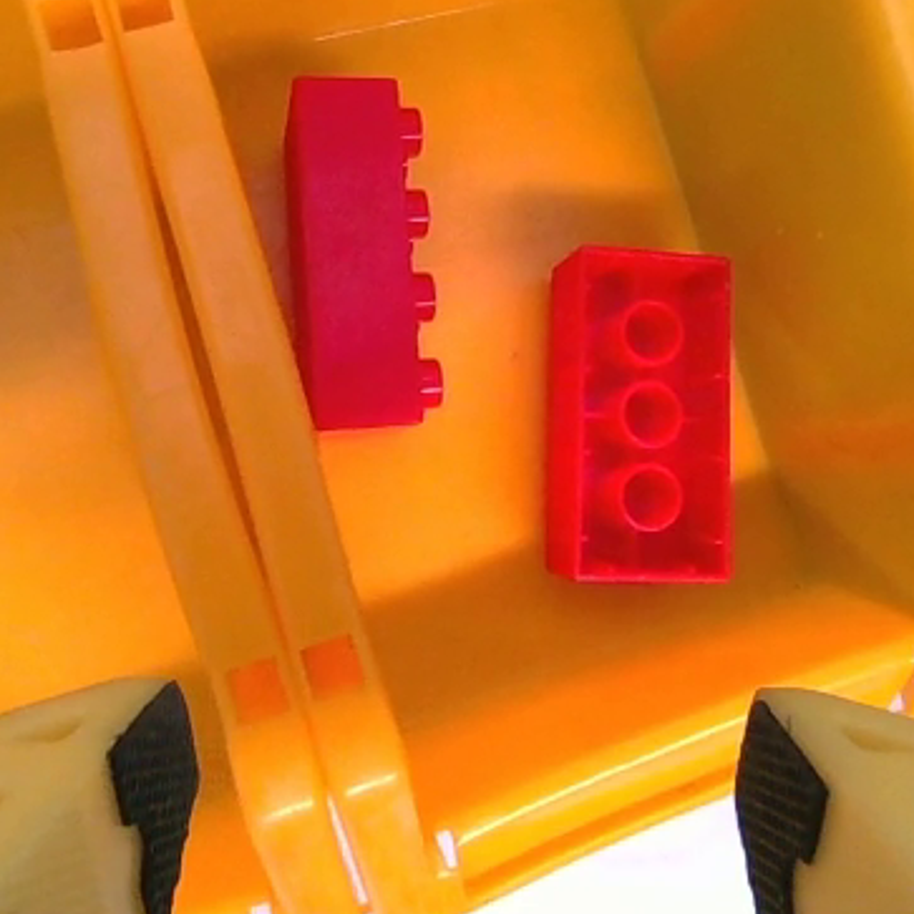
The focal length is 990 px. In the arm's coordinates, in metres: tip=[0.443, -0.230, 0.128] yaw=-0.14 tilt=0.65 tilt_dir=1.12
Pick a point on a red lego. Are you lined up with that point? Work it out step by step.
Red lego: at (638, 436)
Spot straight below the gripper: (405, 680)
Offset right in the image ≈ 0.055 m
Offset up in the image ≈ 0.037 m
Image right, in the arm's axes = (cos(yaw), sin(yaw)) = (cos(-0.14), sin(-0.14)) = (0.990, -0.140)
Image up, in the arm's axes = (-sin(yaw), cos(yaw)) = (0.140, 0.990)
Move = offset right * image right + offset up * image up = 0.055 * (0.990, -0.140) + 0.037 * (0.140, 0.990) = (0.060, 0.029) m
New position = tip + move = (0.443, -0.230) + (0.060, 0.029) = (0.503, -0.201) m
Distance to move = sqrt(0.060^2 + 0.029^2) = 0.067 m
Lined up (within 0.02 m)? 0.067 >= 0.02, so no
